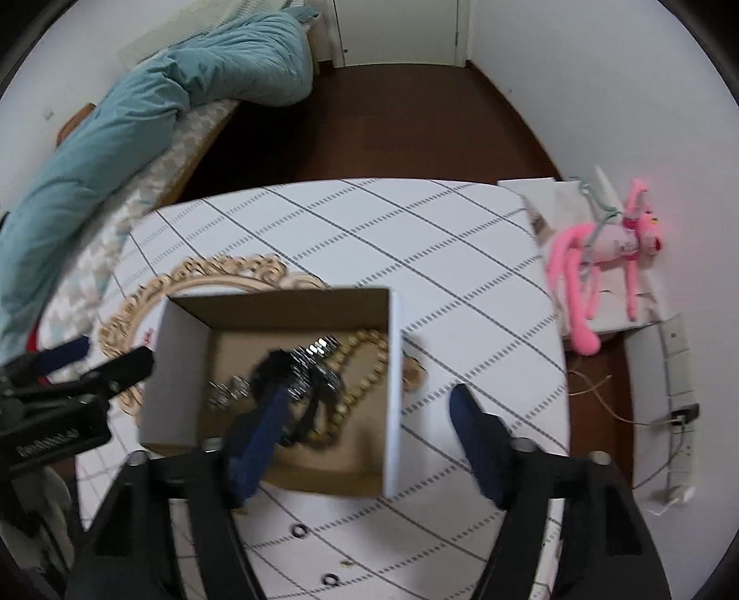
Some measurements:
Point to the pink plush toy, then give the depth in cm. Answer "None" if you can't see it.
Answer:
<600, 249>, 46.4 cm
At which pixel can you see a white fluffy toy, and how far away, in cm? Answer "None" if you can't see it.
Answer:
None
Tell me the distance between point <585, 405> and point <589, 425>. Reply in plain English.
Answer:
I'd say 5.9 cm.
